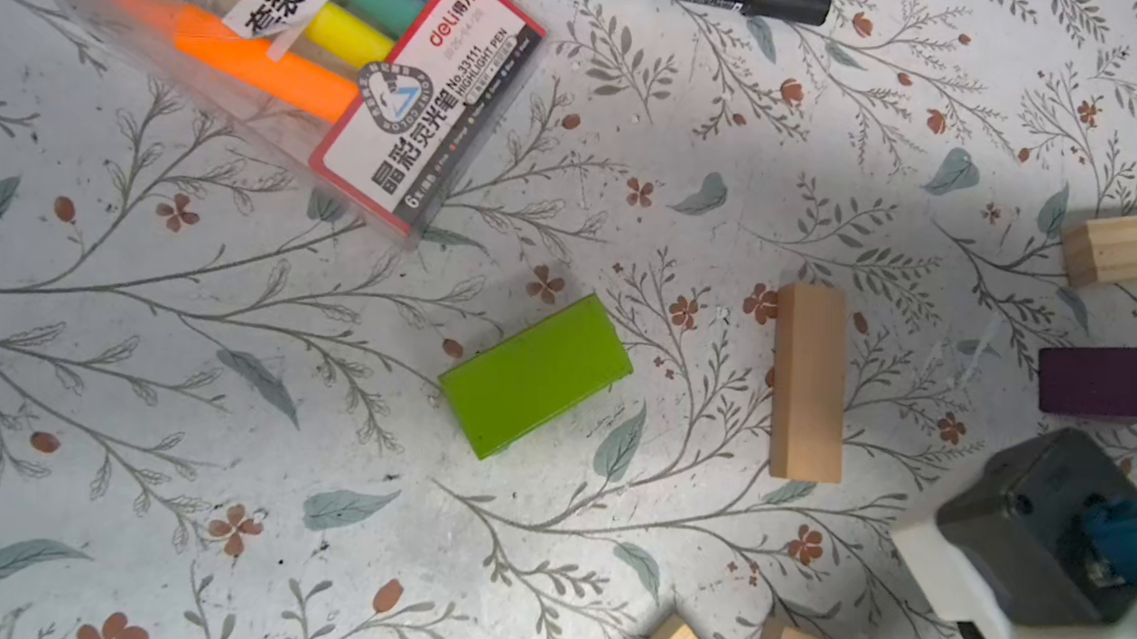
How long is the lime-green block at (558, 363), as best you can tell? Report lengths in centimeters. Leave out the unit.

5.9

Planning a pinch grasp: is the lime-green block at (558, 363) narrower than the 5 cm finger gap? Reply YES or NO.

YES

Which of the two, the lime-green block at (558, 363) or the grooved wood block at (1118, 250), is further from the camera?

grooved wood block

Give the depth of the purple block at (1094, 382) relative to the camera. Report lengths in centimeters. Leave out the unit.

28.2

